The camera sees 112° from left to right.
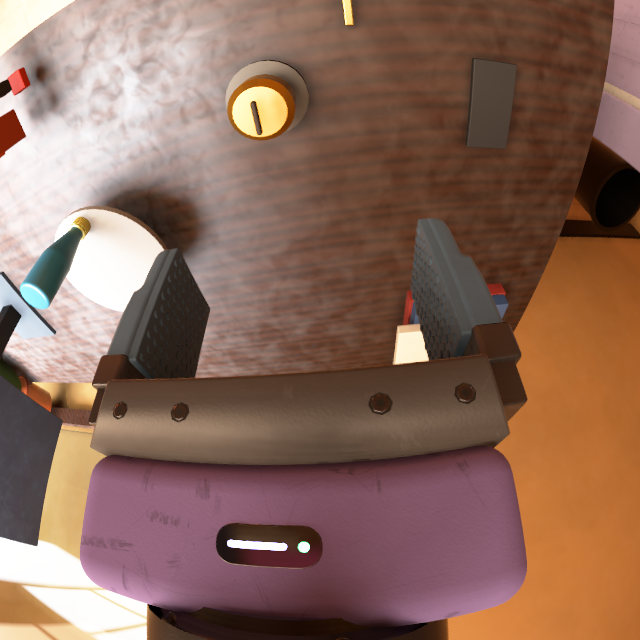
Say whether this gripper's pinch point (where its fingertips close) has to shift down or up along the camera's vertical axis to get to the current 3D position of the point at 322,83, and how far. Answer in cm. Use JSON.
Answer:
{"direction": "up", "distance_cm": 24.4}

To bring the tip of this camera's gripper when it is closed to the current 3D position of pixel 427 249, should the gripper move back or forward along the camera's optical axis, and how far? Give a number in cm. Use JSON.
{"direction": "back", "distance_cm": 2.5}

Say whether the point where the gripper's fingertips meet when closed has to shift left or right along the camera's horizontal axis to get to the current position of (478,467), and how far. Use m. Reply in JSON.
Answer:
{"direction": "right", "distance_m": 0.037}

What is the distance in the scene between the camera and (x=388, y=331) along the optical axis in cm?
66.6

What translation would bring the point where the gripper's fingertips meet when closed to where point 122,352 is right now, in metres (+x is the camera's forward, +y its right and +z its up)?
(-0.043, -0.052, -0.031)

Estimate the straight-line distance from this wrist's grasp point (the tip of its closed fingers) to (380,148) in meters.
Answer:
0.318

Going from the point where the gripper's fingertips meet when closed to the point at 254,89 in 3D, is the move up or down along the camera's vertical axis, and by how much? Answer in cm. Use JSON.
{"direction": "up", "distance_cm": 19.4}

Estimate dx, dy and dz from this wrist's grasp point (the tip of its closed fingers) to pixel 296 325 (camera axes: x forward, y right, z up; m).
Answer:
(0.513, -0.038, -0.032)

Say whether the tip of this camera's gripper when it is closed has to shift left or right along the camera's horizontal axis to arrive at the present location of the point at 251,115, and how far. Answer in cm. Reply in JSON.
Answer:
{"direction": "left", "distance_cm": 5.8}

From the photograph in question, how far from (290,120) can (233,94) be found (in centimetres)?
6.3

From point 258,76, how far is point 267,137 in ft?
0.218

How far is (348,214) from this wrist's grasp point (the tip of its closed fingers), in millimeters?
346

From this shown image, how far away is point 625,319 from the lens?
0.909 metres

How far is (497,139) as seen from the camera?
33.7 cm

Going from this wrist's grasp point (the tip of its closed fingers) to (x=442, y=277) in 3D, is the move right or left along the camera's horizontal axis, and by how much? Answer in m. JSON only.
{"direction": "right", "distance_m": 0.044}

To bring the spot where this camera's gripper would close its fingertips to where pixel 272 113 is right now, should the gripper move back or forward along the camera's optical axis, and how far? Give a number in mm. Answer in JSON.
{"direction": "forward", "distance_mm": 141}

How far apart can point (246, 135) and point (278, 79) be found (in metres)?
0.067

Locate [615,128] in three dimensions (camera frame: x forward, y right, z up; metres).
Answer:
(0.403, 0.622, 0.403)

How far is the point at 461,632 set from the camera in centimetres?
46.2

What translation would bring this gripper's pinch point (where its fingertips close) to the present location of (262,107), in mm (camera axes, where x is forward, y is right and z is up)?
(136, -47, 182)
